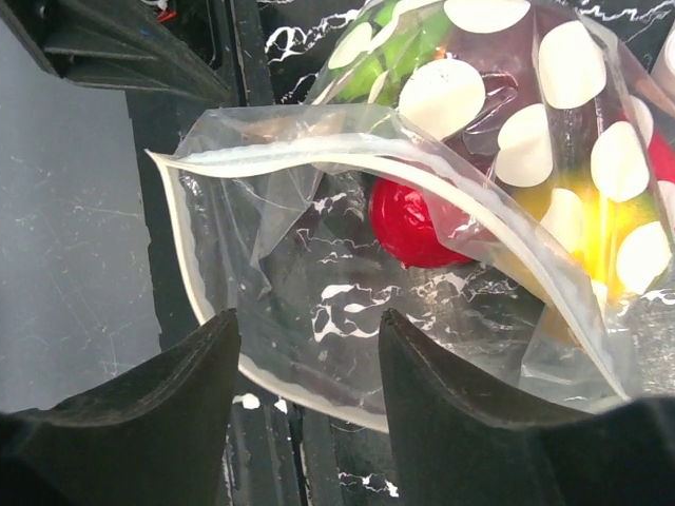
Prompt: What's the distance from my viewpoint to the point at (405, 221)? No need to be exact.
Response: 243 mm

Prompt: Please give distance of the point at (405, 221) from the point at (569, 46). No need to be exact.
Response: 108 mm

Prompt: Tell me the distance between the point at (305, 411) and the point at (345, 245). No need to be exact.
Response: 129 mm

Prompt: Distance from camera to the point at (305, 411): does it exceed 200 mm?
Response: Yes

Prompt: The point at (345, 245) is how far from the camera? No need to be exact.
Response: 328 mm

